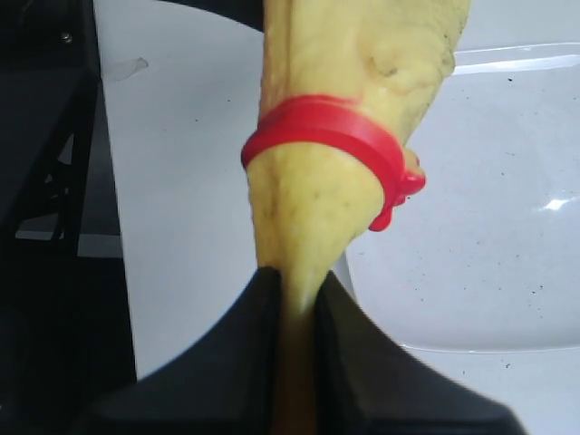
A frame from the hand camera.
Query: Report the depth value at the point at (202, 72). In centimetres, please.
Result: 36.2 cm from the camera.
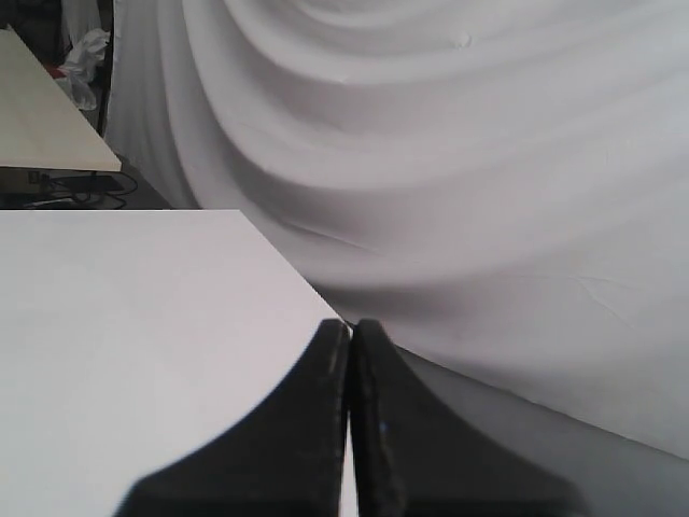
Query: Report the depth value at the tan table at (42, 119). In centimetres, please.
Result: 155.8 cm from the camera.
